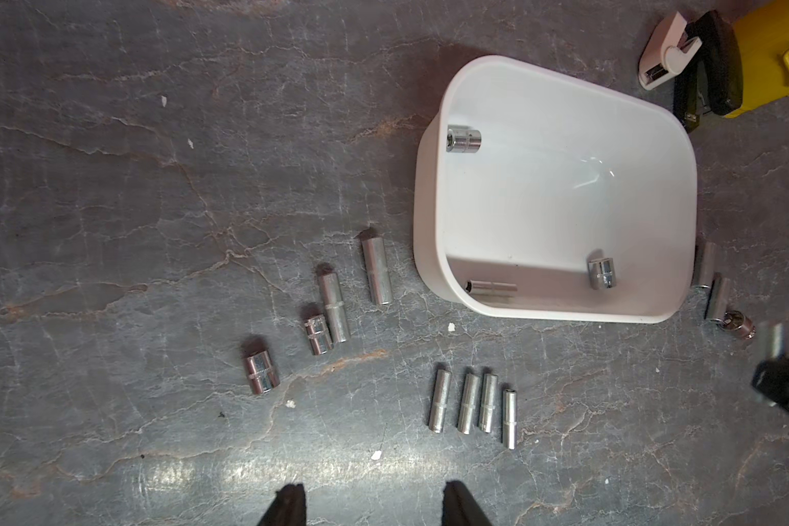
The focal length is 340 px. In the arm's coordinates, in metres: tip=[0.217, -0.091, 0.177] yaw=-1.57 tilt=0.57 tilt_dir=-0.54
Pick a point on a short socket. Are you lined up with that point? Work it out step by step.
Short socket: at (261, 373)
Where the gripper would land: (301, 378)
Offset right in the image ≈ -0.028 m
Offset up in the image ≈ 0.008 m
Image right, in the arm's axes = (cos(yaw), sin(yaw)) = (cos(-1.57), sin(-1.57)) = (0.001, -1.000)
Image up, in the arm's axes = (-sin(yaw), cos(yaw)) = (1.000, 0.001)
Move = offset right * image right + offset up * image up = -0.028 * (0.001, -1.000) + 0.008 * (1.000, 0.001) = (0.008, 0.028) m
Target = tip + move = (0.217, -0.091) + (0.008, 0.028) = (0.225, -0.063) m
Distance to move = sqrt(0.008^2 + 0.028^2) = 0.029 m
Lined up (within 0.02 m)? 0.029 >= 0.02, so no
